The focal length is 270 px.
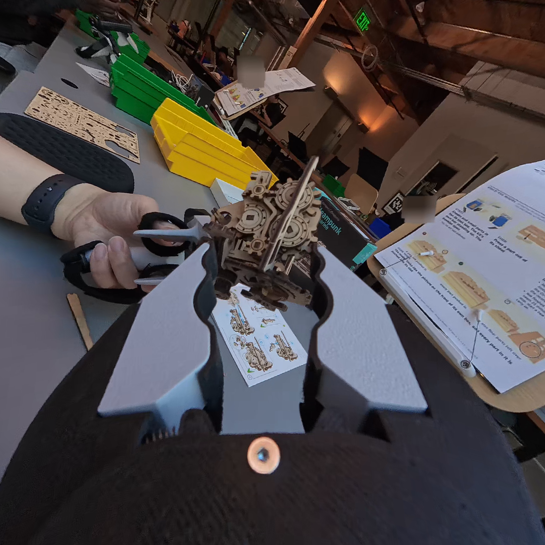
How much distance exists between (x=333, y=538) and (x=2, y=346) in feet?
0.87

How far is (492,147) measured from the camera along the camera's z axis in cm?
410.1

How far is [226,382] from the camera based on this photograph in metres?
0.30

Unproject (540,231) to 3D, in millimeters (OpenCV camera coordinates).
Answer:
(424, -66, 437)

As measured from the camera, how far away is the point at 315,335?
8.1 centimetres

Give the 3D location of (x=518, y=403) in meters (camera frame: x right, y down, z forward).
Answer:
(0.324, 0.171, 0.370)

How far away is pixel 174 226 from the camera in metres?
0.22

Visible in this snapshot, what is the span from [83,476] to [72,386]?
2.3cm

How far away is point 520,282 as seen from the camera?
16.61 inches

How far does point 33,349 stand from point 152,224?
13.5 cm

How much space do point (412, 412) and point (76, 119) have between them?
2.291 feet

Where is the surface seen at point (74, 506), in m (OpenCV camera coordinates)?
(-0.032, 0.038, 0.045)

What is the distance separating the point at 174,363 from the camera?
0.236 ft

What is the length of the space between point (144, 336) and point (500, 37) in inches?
227.00

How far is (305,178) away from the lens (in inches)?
5.74

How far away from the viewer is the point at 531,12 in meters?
3.11

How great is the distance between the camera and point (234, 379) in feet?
1.02

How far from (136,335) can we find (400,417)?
0.07 metres
